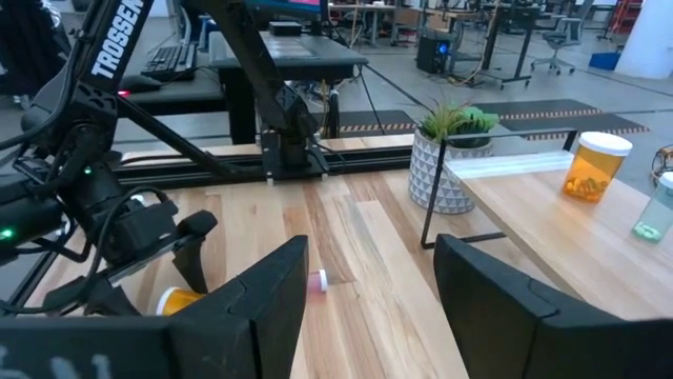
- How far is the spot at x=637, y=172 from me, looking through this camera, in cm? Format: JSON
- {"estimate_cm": 250.8}
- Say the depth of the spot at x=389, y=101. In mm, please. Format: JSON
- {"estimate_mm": 3828}
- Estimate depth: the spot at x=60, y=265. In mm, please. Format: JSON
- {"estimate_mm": 472}
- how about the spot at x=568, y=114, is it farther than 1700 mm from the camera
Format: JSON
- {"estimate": true}
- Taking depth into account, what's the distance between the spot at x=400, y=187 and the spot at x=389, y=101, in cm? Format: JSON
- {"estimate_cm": 332.5}
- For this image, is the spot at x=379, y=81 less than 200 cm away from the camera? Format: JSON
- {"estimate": false}
